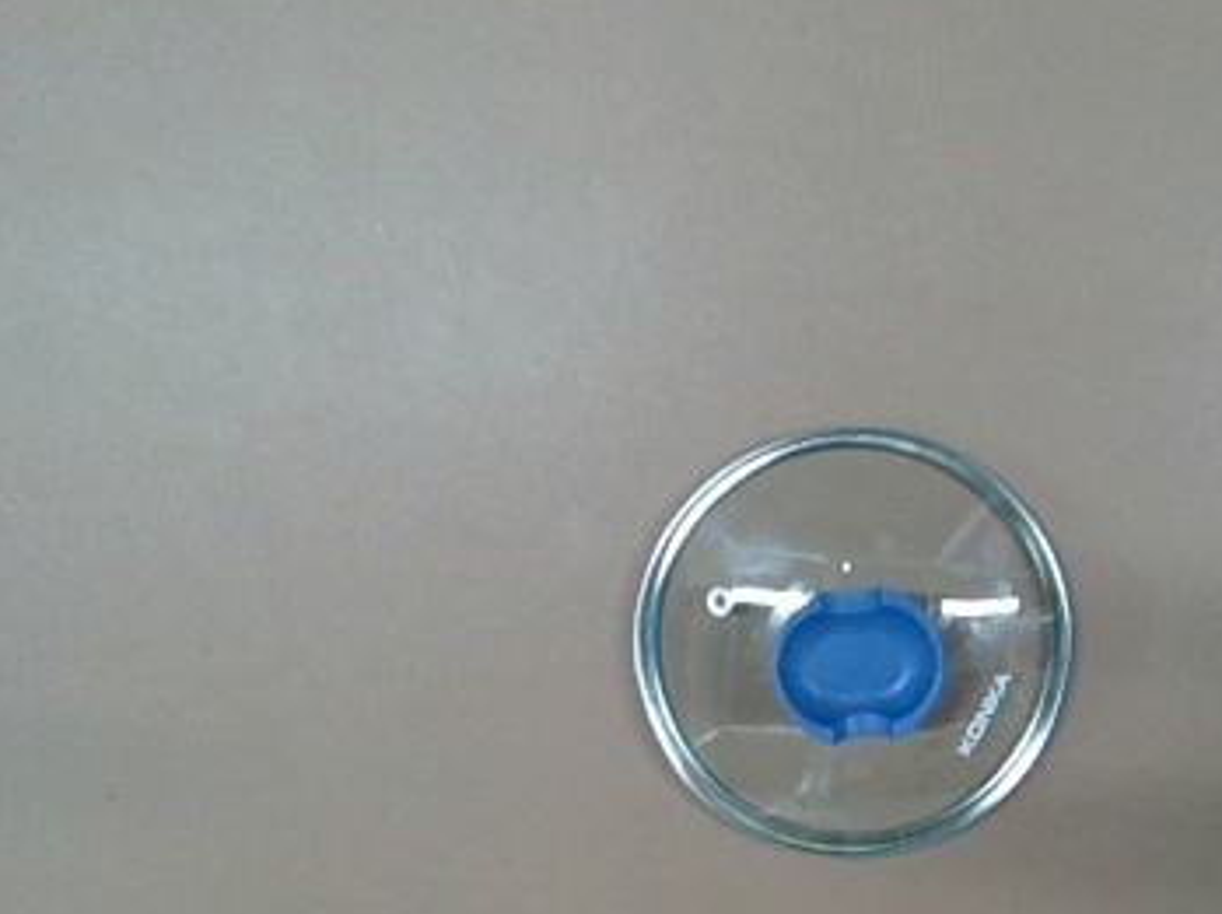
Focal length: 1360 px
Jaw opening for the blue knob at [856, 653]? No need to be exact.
6 centimeters
